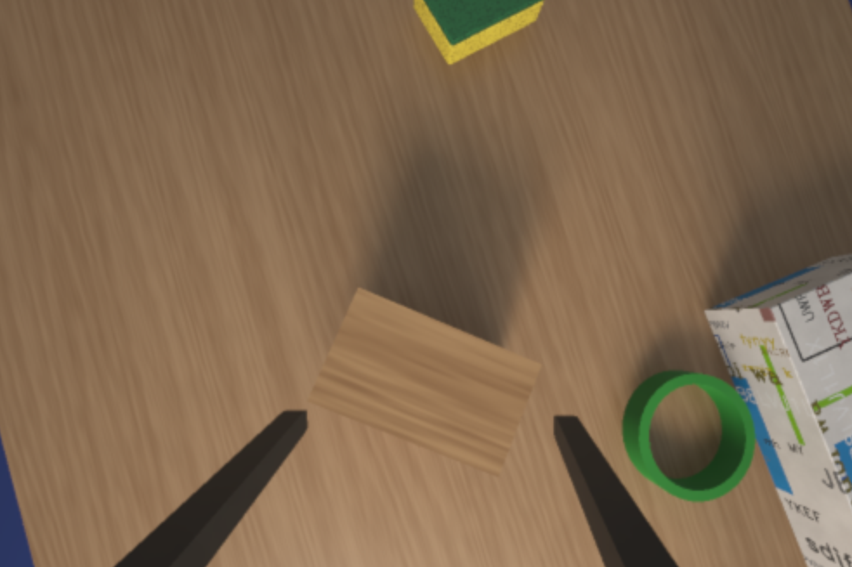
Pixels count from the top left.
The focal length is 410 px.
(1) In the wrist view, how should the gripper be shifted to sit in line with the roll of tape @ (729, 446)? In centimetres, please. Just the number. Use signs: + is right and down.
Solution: 21.3, 11.7
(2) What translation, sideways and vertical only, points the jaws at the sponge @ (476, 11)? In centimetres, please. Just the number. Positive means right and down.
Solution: 1.6, -20.6
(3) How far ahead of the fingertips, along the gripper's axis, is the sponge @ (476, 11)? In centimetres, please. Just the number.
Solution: 22.6
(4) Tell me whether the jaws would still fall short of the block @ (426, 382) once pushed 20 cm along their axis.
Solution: nope
